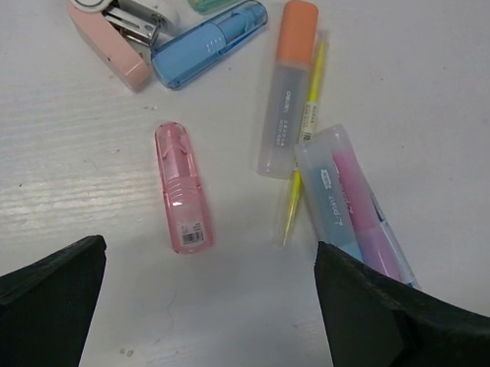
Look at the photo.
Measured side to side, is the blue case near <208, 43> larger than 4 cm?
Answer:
no
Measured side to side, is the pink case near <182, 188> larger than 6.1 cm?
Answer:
no
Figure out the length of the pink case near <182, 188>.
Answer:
roughly 8 cm
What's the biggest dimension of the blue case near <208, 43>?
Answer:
roughly 9 cm
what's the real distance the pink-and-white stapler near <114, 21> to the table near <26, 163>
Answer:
roughly 10 cm
